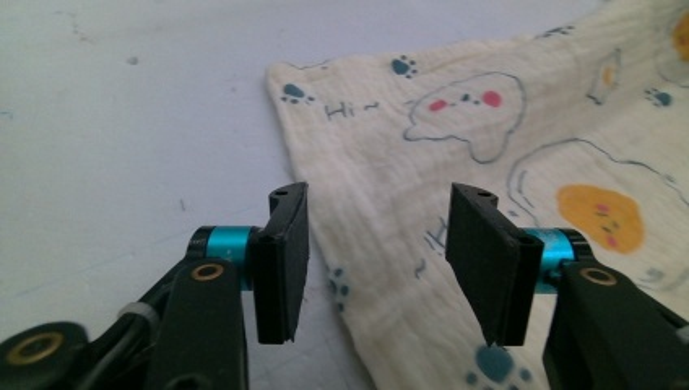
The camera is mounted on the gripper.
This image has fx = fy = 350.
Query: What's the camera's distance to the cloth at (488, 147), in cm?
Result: 16.2 centimetres.
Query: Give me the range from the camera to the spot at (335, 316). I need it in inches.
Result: It's about 4.6 inches away.
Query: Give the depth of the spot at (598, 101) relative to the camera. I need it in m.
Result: Estimated at 0.191 metres.
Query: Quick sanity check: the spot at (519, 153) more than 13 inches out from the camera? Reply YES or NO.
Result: NO
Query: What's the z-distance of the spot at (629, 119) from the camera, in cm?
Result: 19.2 centimetres.
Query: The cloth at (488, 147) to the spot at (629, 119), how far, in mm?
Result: Straight line: 97 millimetres.
